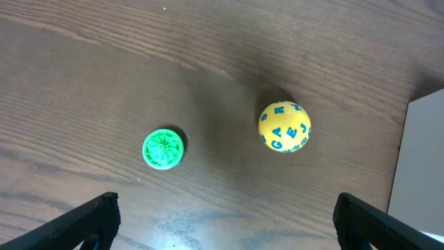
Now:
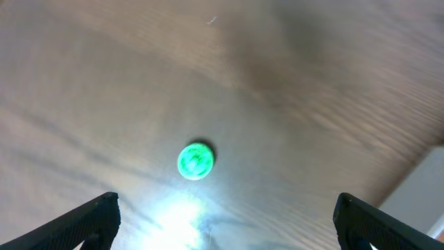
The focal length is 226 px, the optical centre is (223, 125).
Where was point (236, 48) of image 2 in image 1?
[192, 32]
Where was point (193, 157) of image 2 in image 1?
[159, 144]
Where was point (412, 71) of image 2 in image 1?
[365, 33]
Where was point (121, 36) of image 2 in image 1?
[66, 34]
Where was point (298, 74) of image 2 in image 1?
[259, 48]
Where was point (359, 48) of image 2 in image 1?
[312, 18]
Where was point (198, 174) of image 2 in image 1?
[168, 163]
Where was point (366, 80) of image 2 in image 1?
[326, 45]
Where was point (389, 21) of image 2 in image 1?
out of view
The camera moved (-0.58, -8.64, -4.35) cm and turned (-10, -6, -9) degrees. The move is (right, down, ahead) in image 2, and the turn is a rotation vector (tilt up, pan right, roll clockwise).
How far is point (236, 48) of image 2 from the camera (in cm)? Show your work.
In image 1: (192, 32)
Lens distortion: small
Corrected for the turn = (192, 32) rotated by (10, 6, 9) degrees = (234, -20)
Shift in y = -20 - 48 = -68 px
Pixels from centre = -20 - 125 = -145 px
Depth = (focal length * move down - pixels from centre * move ahead) / shift = (226 * (-8.64) - (-145) * (-4.35)) / (-68) = (-1952.64 - 630.75) / (-68) = -2583.39 / (-68) = 38.0 cm
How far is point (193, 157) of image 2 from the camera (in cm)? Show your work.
In image 1: (159, 144)
Lens distortion: small
Corrected for the turn = (159, 144) rotated by (10, 6, 9) degrees = (185, 96)
Shift in y = 96 - 157 = -61 px
Pixels from centre = 96 - 125 = -29 px
Depth = (focal length * move down - pixels from centre * move ahead) / shift = (226 * (-8.64) - (-29) * (-4.35)) / (-61) = (-1952.64 - 126.15) / (-61) = -2078.79 / (-61) = 34.1 cm
